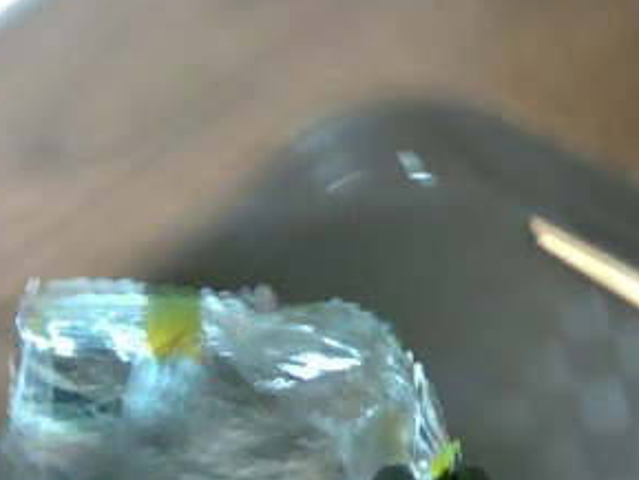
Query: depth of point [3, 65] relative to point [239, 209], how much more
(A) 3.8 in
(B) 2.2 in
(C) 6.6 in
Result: (A)
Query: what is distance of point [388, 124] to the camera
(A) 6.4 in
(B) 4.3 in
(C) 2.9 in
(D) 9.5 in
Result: (D)
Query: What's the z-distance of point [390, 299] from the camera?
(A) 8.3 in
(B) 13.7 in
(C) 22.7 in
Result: (A)
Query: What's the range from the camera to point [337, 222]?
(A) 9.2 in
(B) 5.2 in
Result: (A)
